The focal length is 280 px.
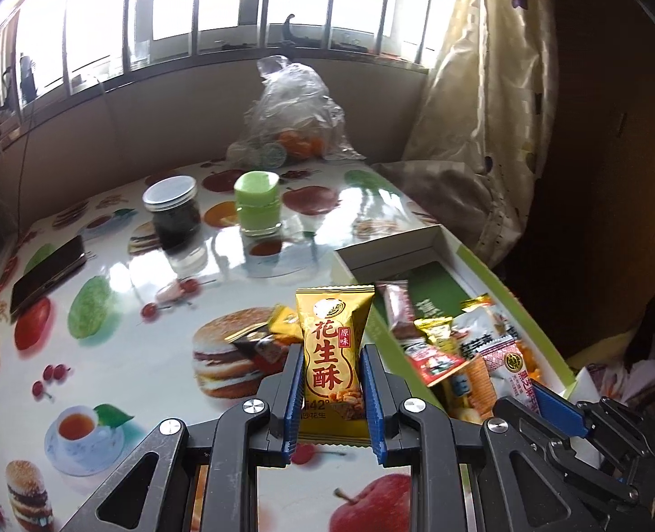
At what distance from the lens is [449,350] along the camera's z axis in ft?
0.667

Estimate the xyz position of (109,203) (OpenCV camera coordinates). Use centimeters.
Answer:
(-38.9, -11.9, 37.3)

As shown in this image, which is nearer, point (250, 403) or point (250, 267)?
point (250, 403)

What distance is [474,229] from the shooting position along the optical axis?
23.41 inches

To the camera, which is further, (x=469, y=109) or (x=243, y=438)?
(x=469, y=109)

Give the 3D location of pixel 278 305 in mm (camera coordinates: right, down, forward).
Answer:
(-44, 35, 243)

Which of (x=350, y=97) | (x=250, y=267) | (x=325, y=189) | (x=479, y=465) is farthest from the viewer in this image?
(x=350, y=97)

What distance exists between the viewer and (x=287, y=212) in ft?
1.204

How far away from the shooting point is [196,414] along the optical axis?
172 millimetres

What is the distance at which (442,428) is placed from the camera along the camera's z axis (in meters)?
0.063

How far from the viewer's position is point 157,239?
1.018ft

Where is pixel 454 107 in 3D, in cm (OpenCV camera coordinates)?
(33.3, -42.4, 59.0)

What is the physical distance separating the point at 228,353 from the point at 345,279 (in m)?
0.121

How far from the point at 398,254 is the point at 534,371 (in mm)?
195

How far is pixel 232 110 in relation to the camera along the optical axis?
0.473 meters

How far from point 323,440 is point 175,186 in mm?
320

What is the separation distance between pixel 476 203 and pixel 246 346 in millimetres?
623

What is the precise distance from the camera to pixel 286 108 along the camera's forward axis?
398mm

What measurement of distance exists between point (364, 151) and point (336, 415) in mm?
683

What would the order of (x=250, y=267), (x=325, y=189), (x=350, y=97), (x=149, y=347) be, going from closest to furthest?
1. (x=149, y=347)
2. (x=250, y=267)
3. (x=325, y=189)
4. (x=350, y=97)

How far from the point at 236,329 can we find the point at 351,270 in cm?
13.1

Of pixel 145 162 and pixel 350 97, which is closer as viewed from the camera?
pixel 145 162

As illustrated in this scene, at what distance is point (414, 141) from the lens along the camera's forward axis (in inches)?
25.93
